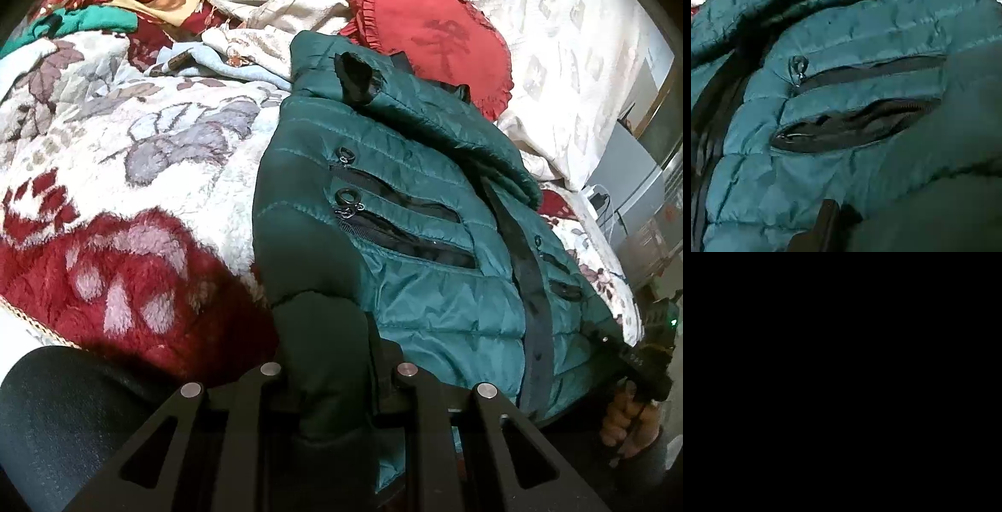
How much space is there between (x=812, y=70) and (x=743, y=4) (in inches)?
6.05

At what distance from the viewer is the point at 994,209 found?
77 mm

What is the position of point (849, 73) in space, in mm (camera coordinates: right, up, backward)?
(2, 34, -192)

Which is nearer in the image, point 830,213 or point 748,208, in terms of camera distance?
point 830,213

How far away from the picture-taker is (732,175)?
18.4 centimetres

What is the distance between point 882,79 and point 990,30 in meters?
0.074

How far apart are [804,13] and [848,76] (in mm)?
132

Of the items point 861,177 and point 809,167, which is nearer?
point 861,177

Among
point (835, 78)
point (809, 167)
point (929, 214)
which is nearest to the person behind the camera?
point (929, 214)

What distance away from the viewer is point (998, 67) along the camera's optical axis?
0.127 metres

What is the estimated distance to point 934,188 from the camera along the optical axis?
93 mm

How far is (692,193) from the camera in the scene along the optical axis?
7.46 inches

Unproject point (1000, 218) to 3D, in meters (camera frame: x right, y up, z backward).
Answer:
(0.044, -0.027, -0.074)

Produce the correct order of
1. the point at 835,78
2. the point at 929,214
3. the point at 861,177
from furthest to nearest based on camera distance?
the point at 835,78
the point at 861,177
the point at 929,214

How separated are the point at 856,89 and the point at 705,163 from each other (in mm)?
127

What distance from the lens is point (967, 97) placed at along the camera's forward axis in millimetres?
116

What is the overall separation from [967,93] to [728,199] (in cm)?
14.8

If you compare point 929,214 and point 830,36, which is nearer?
point 929,214

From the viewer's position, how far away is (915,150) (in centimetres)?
11.1

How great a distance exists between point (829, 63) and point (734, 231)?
0.128 metres

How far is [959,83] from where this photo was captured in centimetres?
13.1

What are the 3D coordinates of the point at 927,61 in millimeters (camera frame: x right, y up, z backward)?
(48, 39, -170)

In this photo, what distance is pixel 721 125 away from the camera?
22.6 cm
